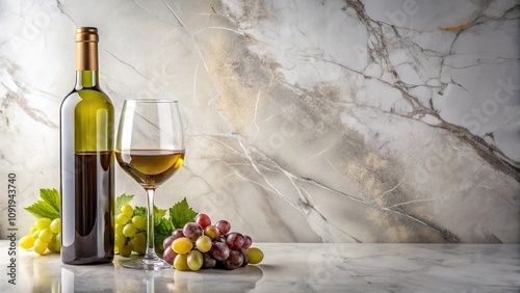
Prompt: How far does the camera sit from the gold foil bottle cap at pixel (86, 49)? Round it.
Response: About 1.4m

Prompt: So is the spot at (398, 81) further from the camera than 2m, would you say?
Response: No

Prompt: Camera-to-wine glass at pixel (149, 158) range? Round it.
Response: About 1.4m

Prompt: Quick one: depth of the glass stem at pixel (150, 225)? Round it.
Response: About 1.4m

